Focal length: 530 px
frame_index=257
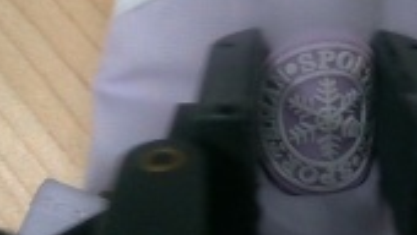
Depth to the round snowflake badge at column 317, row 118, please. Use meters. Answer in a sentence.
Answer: The round snowflake badge at column 317, row 118 is at a depth of 0.097 m.
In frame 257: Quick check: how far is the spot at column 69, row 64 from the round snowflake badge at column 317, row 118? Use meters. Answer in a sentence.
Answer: The actual distance between the spot at column 69, row 64 and the round snowflake badge at column 317, row 118 is close to 0.072 m.
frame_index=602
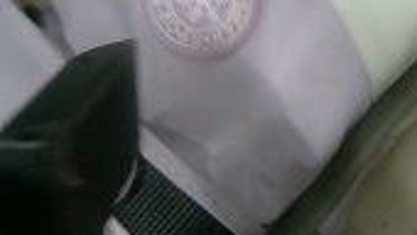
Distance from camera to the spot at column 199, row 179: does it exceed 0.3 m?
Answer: No.
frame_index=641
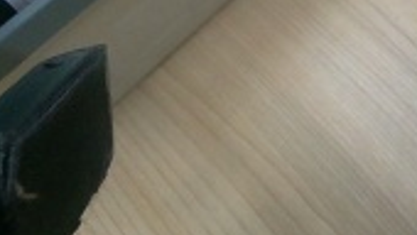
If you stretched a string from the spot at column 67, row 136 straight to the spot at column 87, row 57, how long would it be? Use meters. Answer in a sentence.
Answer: A string stretched from the spot at column 67, row 136 to the spot at column 87, row 57 would measure 0.016 m.
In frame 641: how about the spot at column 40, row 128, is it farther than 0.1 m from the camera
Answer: No.
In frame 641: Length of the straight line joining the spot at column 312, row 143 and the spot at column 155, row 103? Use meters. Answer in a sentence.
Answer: Measured in 3D, the distance from the spot at column 312, row 143 to the spot at column 155, row 103 is 0.075 m.
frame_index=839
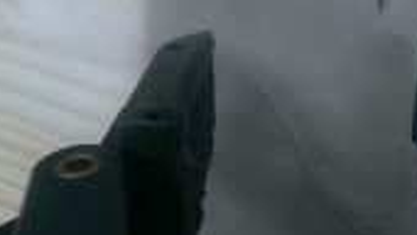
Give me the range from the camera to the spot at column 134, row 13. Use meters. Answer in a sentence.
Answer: The distance between the camera and the spot at column 134, row 13 comes out to 0.144 m.
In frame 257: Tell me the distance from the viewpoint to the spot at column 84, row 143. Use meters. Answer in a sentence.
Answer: The camera depth at the spot at column 84, row 143 is 0.136 m.
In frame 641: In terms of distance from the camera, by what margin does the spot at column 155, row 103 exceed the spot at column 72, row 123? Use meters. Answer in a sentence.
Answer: Taking the spot at column 72, row 123 as the reference, the spot at column 155, row 103 is farther away by 0.169 m.
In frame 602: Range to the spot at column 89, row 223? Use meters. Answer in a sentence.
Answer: The photo places the spot at column 89, row 223 at a depth of 0.081 m.
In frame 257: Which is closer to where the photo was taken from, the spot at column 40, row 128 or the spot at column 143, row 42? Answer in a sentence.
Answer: The spot at column 40, row 128 and the spot at column 143, row 42 differ in depth, and the closer of them is the spot at column 143, row 42.
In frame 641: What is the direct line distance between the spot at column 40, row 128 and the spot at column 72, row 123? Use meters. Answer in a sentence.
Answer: The distance of the spot at column 40, row 128 from the spot at column 72, row 123 is about 0.010 m.
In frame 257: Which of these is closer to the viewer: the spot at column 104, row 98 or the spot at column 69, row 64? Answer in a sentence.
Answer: Of the spot at column 104, row 98 and the spot at column 69, row 64, the lower depth value goes to the spot at column 104, row 98.
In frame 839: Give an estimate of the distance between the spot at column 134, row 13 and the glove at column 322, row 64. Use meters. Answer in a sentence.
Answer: The distance of the spot at column 134, row 13 from the glove at column 322, row 64 is about 0.053 m.
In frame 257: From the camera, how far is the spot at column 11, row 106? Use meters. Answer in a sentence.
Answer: The spot at column 11, row 106 lies at roughly 0.141 m from the camera.
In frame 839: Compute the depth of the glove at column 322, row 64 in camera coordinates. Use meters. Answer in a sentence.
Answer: Along the camera's viewing axis, the glove at column 322, row 64 is 0.125 m out.
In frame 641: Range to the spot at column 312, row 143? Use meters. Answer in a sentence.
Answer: By my estimate, the spot at column 312, row 143 is 0.228 m from the camera.
